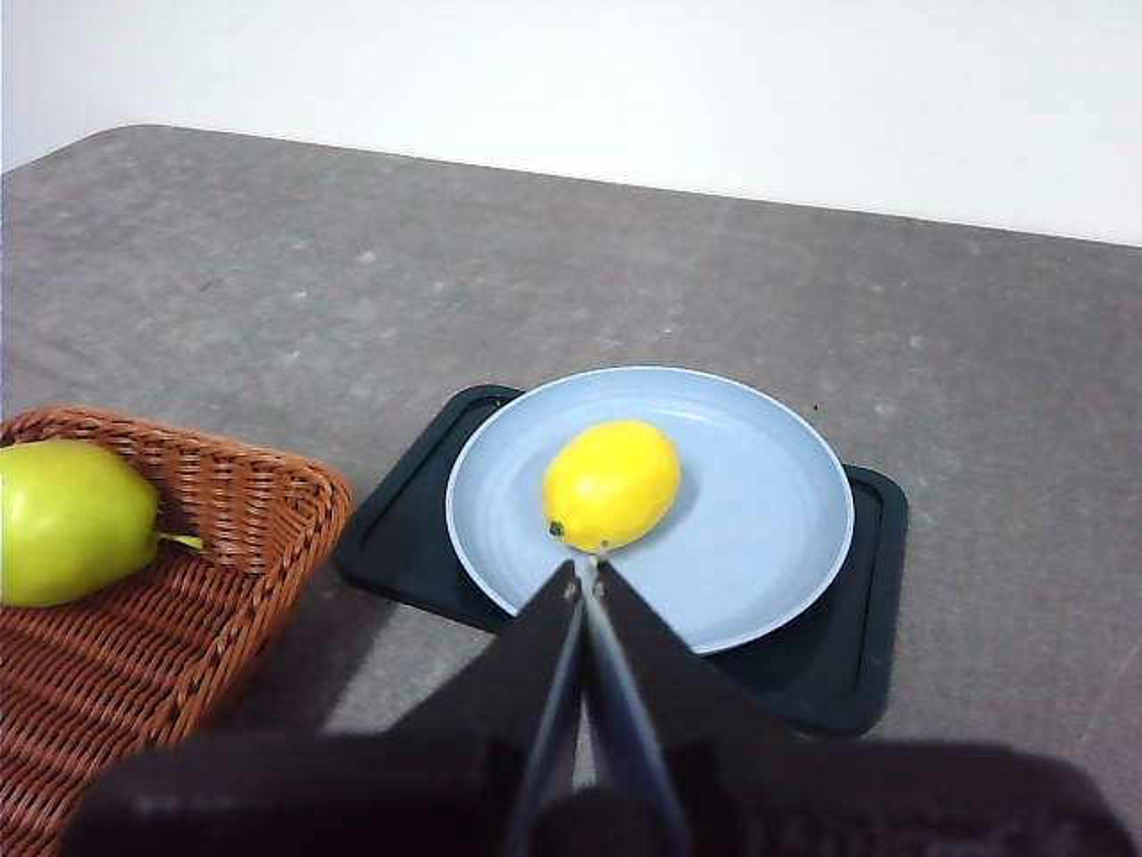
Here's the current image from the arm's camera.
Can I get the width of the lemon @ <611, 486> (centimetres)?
7.2 centimetres
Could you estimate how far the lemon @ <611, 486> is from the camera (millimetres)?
362 millimetres
